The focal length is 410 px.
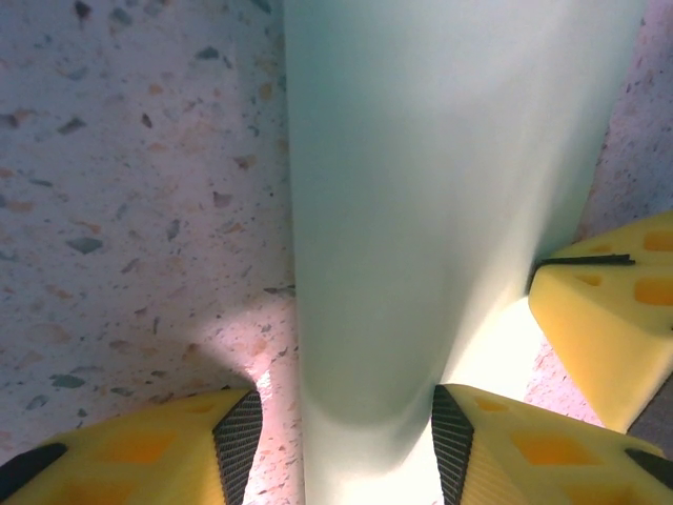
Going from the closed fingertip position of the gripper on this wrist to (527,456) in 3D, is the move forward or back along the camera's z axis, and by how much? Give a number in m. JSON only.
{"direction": "back", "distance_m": 0.031}

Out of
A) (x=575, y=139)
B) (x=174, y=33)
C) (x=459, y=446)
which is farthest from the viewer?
(x=575, y=139)

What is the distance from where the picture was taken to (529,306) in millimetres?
114

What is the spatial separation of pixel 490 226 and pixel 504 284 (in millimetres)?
21

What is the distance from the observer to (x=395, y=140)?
2.89 inches

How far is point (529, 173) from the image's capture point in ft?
0.304

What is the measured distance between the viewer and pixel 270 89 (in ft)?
0.206

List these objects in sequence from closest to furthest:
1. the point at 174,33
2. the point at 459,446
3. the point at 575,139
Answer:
the point at 174,33
the point at 459,446
the point at 575,139

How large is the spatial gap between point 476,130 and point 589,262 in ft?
0.164

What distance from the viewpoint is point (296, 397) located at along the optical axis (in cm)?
9.7

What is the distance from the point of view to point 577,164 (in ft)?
0.328

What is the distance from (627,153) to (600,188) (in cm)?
1.1

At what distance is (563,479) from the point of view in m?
0.054

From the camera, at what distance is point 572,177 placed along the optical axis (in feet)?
0.332

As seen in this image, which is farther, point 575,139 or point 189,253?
point 575,139

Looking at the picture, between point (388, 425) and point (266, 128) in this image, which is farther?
point (388, 425)

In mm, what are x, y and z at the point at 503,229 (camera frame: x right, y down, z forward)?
(40, -5, 97)

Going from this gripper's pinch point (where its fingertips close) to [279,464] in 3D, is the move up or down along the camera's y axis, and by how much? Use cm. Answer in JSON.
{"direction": "down", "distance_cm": 2.1}

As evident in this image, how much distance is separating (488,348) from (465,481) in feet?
0.176

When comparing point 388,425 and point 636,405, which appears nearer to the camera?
point 636,405

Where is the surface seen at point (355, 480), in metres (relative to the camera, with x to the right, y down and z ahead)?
(0.006, 0.065, 0.116)

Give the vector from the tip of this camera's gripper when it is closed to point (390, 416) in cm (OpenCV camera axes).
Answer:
(1.3, 0.9, 1.5)

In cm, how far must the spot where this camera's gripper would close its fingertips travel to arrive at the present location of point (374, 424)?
2.0

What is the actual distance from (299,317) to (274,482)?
0.179 feet

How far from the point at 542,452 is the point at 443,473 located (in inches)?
1.16

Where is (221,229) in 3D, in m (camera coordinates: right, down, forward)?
(-0.020, -0.004, 0.070)

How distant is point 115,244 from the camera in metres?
0.064
